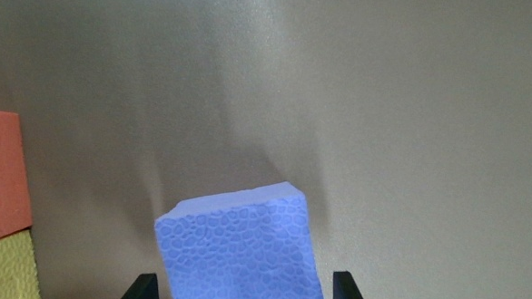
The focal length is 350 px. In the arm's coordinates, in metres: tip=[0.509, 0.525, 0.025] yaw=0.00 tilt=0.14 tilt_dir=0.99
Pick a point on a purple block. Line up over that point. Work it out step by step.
Purple block: at (242, 284)
Going straight down, the gripper lands at: (245, 281)
Offset right in the picture ≈ -0.002 m
Offset up in the picture ≈ 0.011 m
Picture right, in the arm's axes = (cos(yaw), sin(yaw)) = (cos(0.00), sin(0.00)) = (1.000, 0.000)
Picture up, in the arm's axes = (-sin(yaw), cos(yaw)) = (0.000, 1.000)
Move = offset right × picture right + offset up × picture up = -0.002 × (1.000, 0.000) + 0.011 × (0.000, 1.000) = (-0.002, 0.011) m
Target = tip + move = (0.509, 0.525) + (-0.002, 0.011) = (0.507, 0.536) m
Length of the move = √((-0.002)² + 0.011²) = 0.011 m
Already lined up (within 0.02 m)? 0.011 < 0.02, so yes
